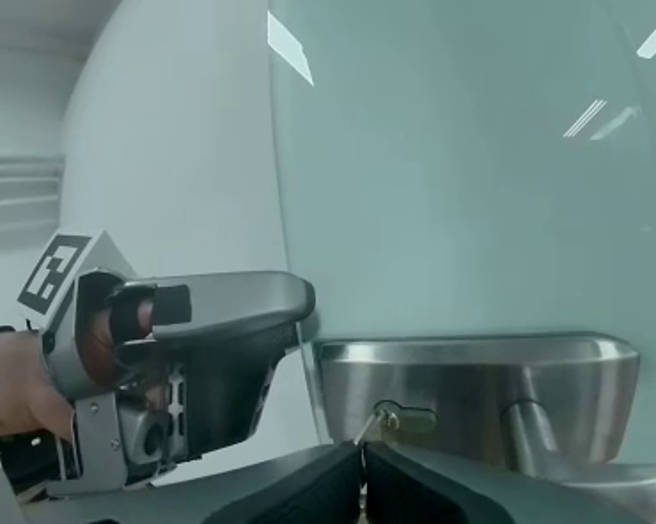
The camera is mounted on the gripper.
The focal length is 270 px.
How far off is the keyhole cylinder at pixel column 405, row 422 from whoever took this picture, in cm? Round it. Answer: 13
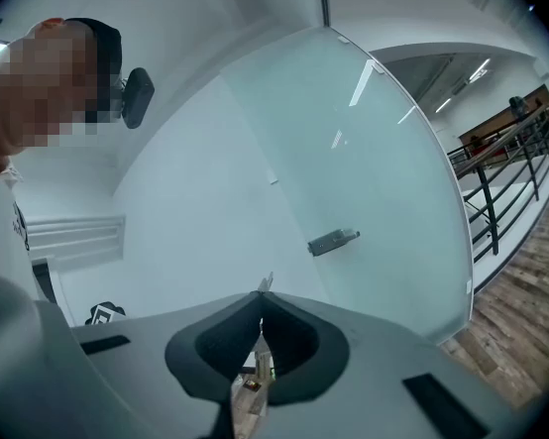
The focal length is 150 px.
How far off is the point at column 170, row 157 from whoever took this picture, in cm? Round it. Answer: 103
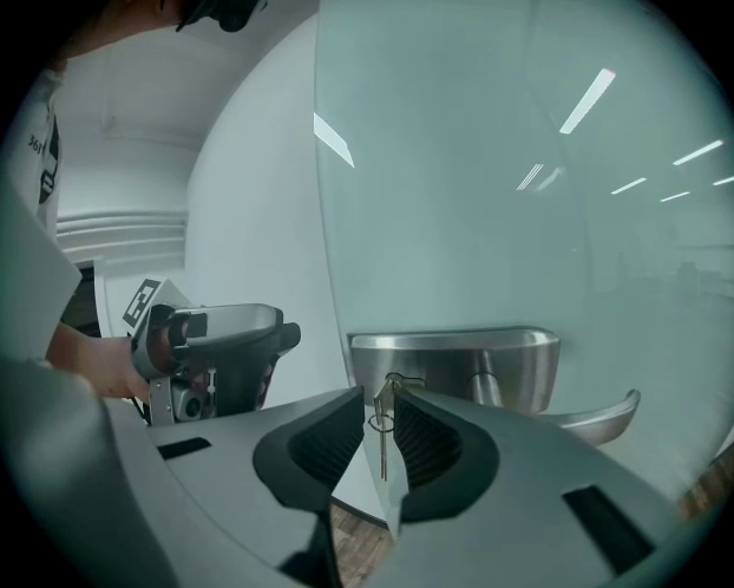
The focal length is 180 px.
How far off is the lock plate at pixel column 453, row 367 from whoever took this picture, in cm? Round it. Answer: 12
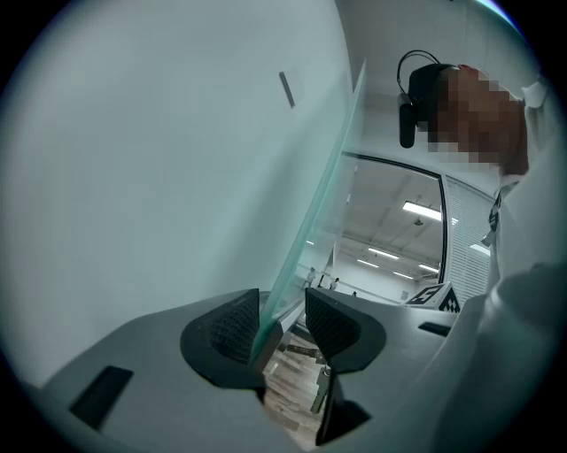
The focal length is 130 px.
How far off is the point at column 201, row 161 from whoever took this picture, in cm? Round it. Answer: 14
